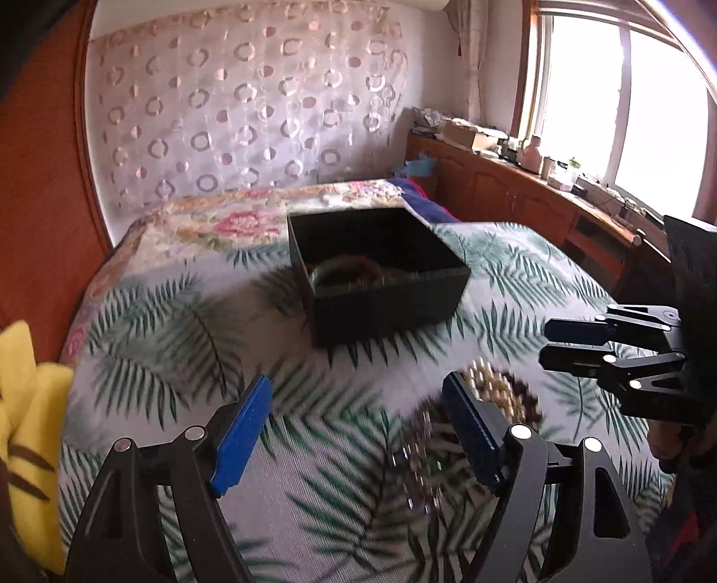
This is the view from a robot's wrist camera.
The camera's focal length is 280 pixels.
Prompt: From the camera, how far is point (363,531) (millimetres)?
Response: 113 millimetres

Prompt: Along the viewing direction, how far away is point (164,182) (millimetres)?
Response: 1468 millimetres

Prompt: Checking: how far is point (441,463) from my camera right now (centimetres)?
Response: 14.6 centimetres

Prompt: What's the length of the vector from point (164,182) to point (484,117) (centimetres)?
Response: 245.2 centimetres

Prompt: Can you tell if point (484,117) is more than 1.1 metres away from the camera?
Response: yes

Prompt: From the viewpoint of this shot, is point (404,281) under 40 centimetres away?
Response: yes

